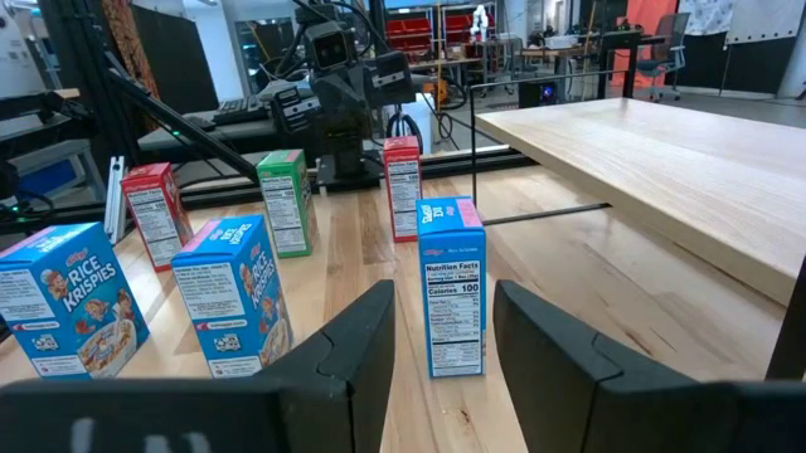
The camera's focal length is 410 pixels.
Tell me whether the green box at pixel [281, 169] sits left of the fingers. (Y/N)
Answer: Y
how far till the fingertips are even with the green box
I need it in centimetres.
Answer: 37.3
